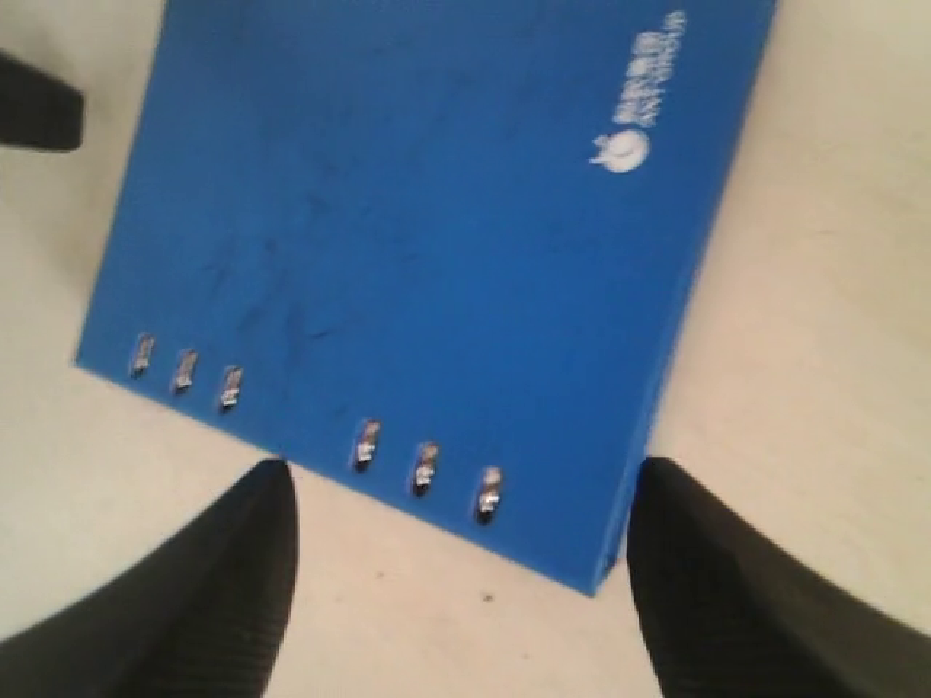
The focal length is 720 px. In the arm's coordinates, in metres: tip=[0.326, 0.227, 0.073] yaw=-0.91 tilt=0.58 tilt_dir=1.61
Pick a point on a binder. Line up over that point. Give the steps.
Binder: at (412, 226)
Spot straight below the gripper: (560, 450)
Error right in the picture ≈ -0.043 m
Error up in the picture ≈ 0.054 m
Picture right, in the arm's axes = (cos(yaw), sin(yaw)) = (cos(-0.91), sin(-0.91)) = (0.614, -0.790)
Picture up, in the arm's axes = (-sin(yaw), cos(yaw)) = (0.790, 0.614)
Move = error right × picture right + error up × picture up = -0.043 × (0.614, -0.790) + 0.054 × (0.790, 0.614) = (0.016, 0.067) m
New position = tip + move = (0.326, 0.227) + (0.016, 0.067) = (0.342, 0.294) m
Length of the move = √(0.016² + 0.067²) = 0.069 m
Lined up already (within 0.02 m)? 0.069 ≥ 0.02, so no
